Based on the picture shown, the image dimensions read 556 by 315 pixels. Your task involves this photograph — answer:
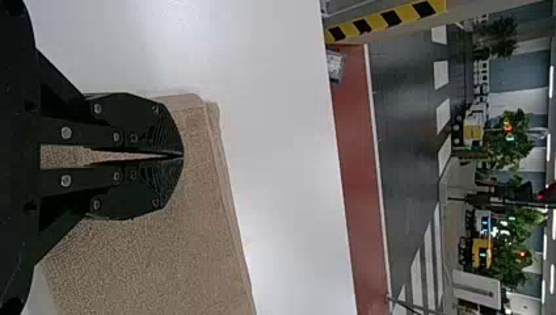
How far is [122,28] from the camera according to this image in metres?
0.225

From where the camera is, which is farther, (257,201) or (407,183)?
(407,183)

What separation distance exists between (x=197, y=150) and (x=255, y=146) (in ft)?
0.284

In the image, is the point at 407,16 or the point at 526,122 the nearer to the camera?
the point at 407,16

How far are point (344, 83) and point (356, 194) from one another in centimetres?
100.4

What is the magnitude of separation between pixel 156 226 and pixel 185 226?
2.9cm

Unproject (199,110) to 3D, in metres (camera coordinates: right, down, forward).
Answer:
(-0.077, -0.045, 0.280)

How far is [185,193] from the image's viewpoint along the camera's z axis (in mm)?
270

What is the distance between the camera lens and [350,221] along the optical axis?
2513 mm

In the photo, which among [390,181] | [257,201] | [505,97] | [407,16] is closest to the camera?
[257,201]

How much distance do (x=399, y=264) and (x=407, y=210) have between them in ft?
2.529

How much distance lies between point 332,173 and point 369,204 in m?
2.560

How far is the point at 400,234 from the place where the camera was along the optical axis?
3804mm

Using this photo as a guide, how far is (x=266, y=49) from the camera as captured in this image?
0.362 meters

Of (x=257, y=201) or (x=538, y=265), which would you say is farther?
(x=538, y=265)

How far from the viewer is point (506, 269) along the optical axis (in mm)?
8064

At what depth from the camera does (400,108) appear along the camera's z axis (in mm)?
3790

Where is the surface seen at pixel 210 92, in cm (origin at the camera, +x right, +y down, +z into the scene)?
(-7.0, -6.6, 29.5)

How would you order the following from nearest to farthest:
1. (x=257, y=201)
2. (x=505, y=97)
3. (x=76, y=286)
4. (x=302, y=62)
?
(x=76, y=286) < (x=257, y=201) < (x=302, y=62) < (x=505, y=97)

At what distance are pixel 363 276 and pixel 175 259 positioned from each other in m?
2.887

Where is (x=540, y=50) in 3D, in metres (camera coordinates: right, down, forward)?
(9.918, -3.993, 10.637)

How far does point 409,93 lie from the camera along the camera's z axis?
421.8 centimetres

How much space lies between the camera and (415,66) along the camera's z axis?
447.3 centimetres
